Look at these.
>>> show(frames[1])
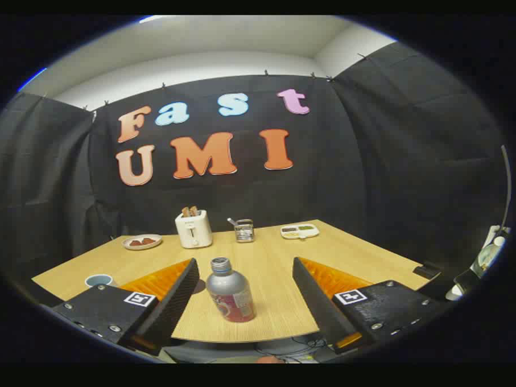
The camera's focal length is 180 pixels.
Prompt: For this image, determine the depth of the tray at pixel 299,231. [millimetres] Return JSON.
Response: {"answer_mm": 767}

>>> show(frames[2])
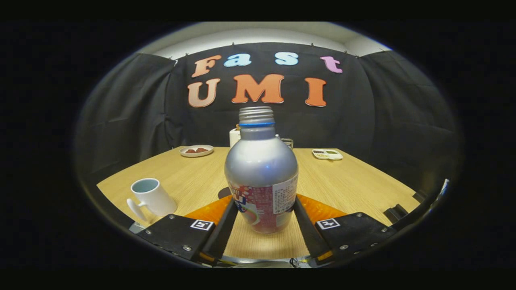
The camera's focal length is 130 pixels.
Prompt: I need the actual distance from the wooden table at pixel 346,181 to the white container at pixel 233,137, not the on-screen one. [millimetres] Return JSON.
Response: {"answer_mm": 541}

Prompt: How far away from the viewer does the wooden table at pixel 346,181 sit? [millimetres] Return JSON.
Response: {"answer_mm": 365}

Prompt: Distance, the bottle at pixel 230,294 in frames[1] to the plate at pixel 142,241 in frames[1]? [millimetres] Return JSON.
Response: {"answer_mm": 731}

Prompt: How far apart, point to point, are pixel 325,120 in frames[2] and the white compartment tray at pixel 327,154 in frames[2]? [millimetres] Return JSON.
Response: {"answer_mm": 330}

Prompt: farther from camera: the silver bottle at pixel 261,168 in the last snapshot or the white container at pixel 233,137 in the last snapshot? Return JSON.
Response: {"answer": "white container"}

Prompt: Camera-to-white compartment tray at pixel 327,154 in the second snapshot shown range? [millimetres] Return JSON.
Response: {"answer_mm": 639}

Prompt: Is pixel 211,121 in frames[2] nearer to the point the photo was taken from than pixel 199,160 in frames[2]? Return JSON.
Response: {"answer": false}

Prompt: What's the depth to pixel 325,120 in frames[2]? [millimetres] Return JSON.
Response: {"answer_mm": 816}

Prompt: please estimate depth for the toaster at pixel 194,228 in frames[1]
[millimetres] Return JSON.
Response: {"answer_mm": 679}

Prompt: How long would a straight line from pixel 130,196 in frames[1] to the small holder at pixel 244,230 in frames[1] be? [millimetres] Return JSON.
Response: {"answer_mm": 771}

